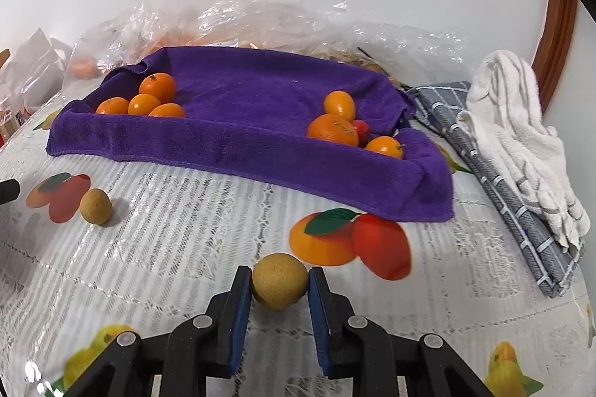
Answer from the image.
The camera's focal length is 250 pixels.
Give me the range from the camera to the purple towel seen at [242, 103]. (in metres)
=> 0.247 metres.
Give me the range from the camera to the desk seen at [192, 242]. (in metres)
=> 0.146 metres.
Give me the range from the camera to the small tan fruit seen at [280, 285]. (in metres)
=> 0.105 metres.
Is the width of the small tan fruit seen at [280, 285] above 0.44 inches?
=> Yes.
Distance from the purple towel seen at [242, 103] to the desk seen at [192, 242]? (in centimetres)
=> 16.6 centimetres.
